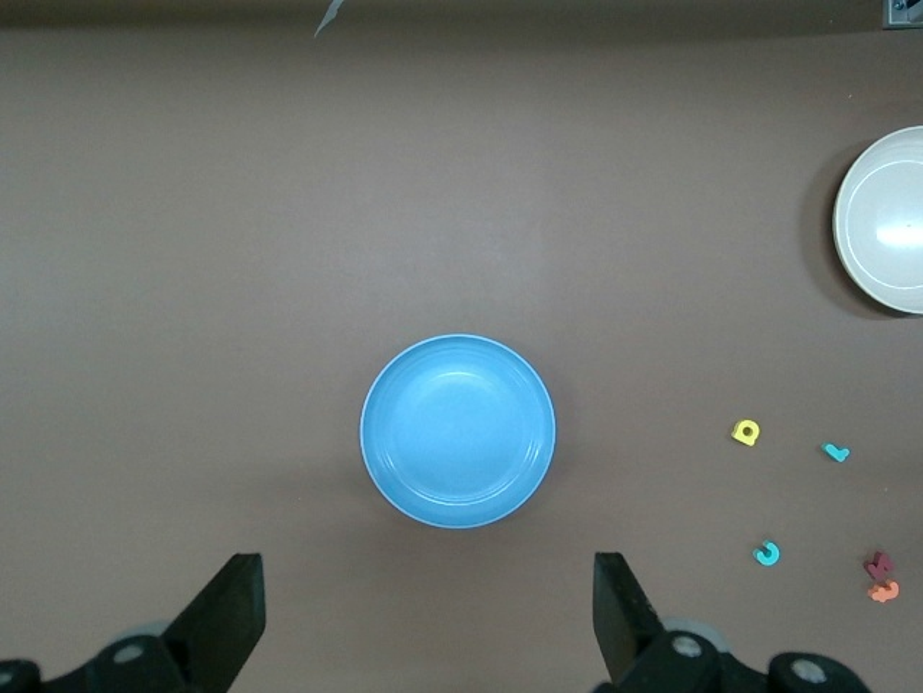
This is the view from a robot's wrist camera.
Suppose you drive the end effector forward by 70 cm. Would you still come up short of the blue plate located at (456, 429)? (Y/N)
N
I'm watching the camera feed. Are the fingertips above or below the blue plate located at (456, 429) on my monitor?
below
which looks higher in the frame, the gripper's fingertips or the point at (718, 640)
the gripper's fingertips
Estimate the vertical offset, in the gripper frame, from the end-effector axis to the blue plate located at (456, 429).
down: 5.4 cm
